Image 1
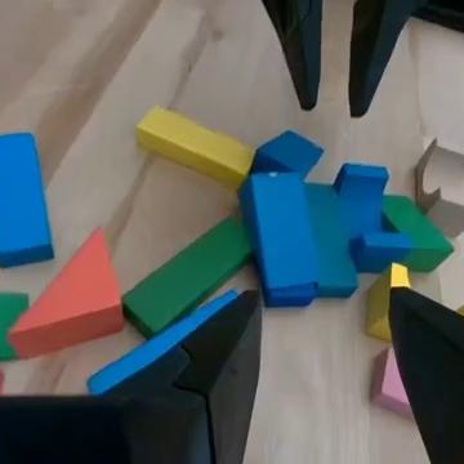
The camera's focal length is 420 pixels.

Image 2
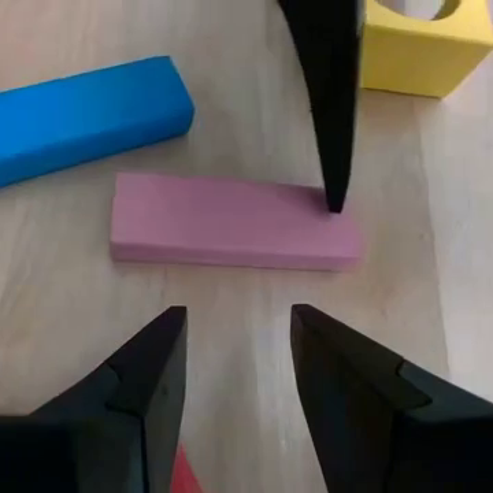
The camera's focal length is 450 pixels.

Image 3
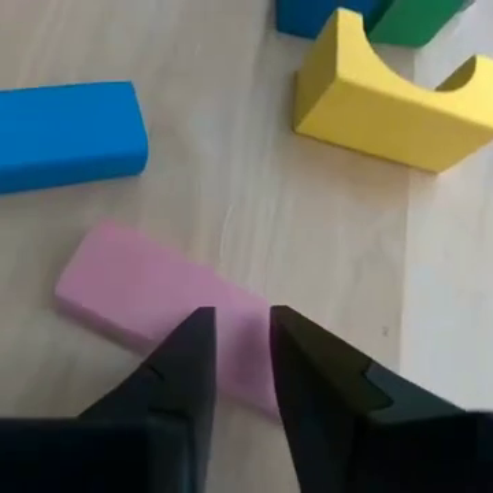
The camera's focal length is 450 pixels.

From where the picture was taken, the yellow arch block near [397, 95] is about 5.2 in away.
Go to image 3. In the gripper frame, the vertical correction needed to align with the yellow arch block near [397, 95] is 2.0 in up.
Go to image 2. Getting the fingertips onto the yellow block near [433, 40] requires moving 2.9 in right, 2.7 in up and 3.1 in forward.
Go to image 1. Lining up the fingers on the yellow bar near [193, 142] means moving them 2.5 in left and 0.7 in up.
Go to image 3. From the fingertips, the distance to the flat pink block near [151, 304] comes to 1.0 in.
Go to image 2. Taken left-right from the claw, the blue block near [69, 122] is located 2.0 in left.
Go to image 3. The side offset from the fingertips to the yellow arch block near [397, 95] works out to 2.0 in right.
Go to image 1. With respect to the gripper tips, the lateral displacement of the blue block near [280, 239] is 0.5 in left.
